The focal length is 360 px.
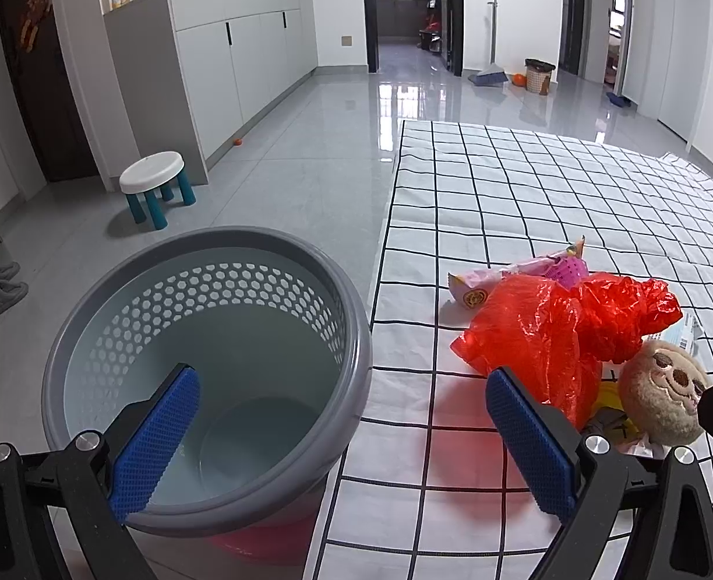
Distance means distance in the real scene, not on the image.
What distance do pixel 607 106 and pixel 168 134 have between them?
3.449 meters

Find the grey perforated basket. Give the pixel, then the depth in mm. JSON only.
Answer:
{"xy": [209, 344], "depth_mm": 383}

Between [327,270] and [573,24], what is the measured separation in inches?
200.41

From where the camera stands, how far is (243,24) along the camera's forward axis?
135.7cm

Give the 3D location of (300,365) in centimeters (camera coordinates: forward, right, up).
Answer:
(38.0, -6.1, -8.2)

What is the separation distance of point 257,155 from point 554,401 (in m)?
1.648

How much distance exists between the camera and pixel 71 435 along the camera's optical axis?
0.183 metres

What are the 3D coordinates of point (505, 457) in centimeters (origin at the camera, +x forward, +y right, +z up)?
(18.3, 8.9, -10.0)

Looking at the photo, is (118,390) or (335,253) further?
(335,253)

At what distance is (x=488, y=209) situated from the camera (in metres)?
0.360

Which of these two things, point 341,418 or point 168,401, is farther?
point 341,418

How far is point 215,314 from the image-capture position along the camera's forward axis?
1.216 ft

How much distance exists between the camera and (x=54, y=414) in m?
0.179

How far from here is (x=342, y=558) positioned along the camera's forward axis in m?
0.147

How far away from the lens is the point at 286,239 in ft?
0.975

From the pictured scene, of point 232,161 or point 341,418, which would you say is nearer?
point 341,418

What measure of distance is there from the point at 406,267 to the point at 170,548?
0.645 metres

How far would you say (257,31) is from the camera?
5.027 ft

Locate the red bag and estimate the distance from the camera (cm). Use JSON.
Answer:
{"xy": [559, 332], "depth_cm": 15.3}
